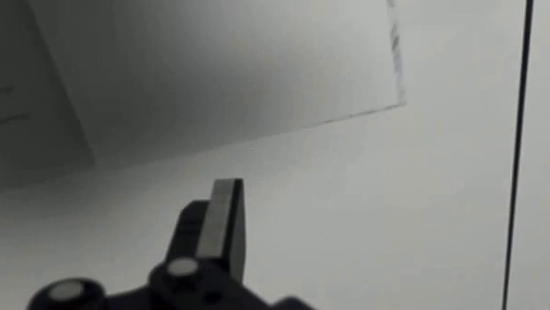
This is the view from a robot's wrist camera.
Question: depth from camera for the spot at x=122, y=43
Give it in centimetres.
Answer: 36.9 cm

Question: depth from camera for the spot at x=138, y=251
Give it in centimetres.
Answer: 45.2 cm

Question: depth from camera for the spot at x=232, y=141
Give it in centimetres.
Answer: 41.6 cm

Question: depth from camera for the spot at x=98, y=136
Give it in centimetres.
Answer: 39.5 cm

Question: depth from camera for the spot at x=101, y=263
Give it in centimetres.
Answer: 45.1 cm

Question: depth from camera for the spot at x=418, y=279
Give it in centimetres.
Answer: 51.7 cm

